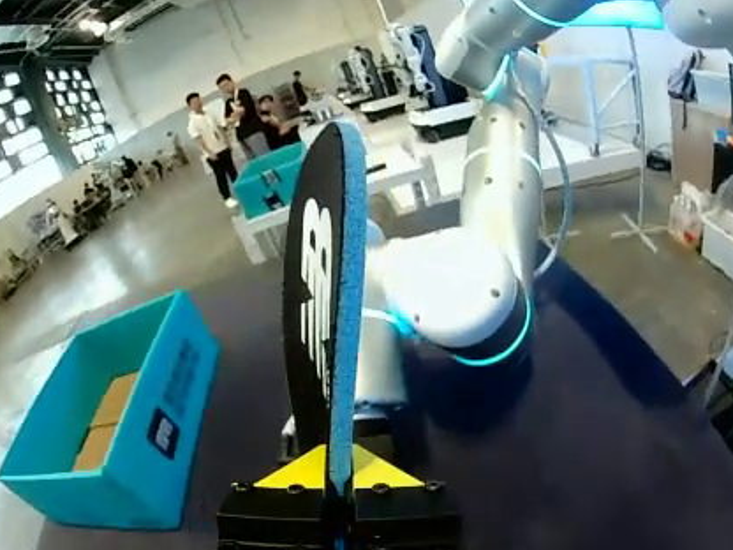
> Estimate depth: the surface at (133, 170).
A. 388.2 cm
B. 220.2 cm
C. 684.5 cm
C. 684.5 cm
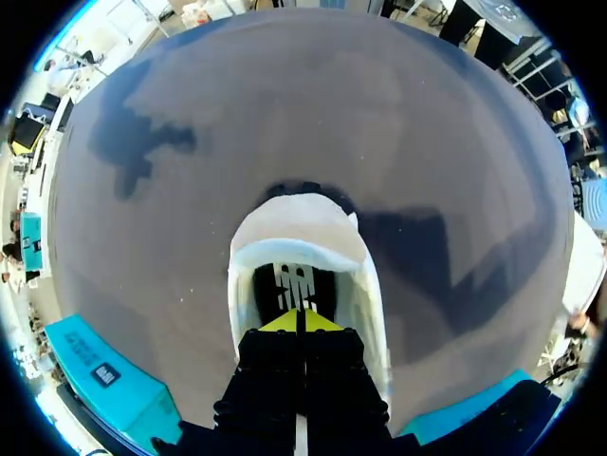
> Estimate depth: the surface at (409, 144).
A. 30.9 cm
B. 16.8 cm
B. 16.8 cm
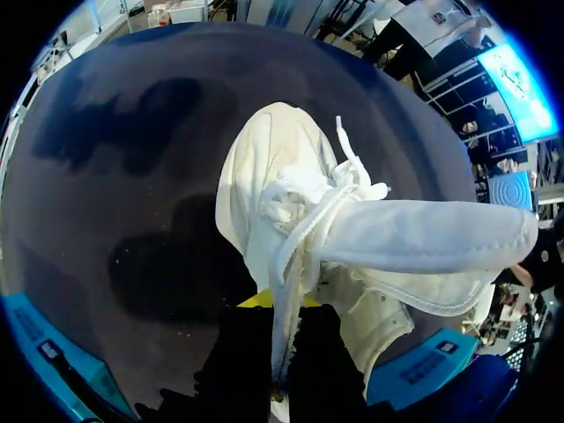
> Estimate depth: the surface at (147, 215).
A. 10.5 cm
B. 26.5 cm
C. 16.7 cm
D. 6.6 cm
C. 16.7 cm
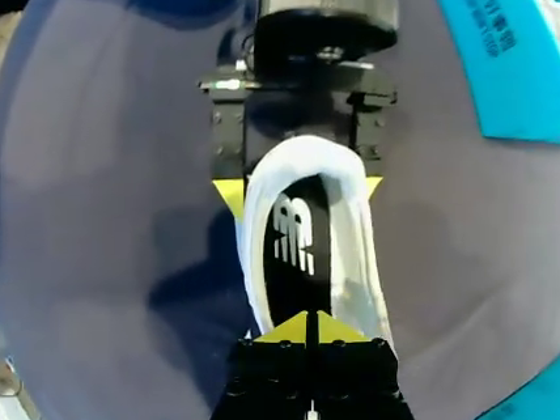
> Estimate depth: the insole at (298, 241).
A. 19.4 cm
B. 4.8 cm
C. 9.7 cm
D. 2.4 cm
A. 19.4 cm
